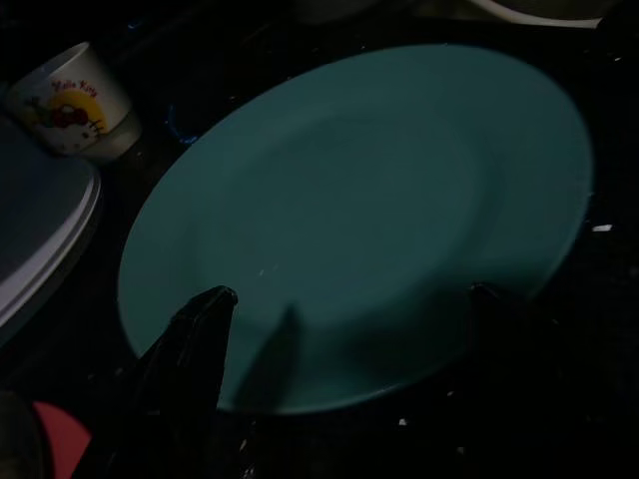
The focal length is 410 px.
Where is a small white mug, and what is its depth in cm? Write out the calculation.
Pixel: (68, 103)
Edges: (40, 139), (116, 83)
Span in pixels = sqrt((116 - 40)^2 + (139 - 83)^2) = 94 px
Physical span: about 8.1 cm
Depth = focal length * physical span / span in pixels = 410 * 8.1 / 94 = 35.3 cm
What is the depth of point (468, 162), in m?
0.169
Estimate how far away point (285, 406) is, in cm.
12.0
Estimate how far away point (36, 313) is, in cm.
24.7
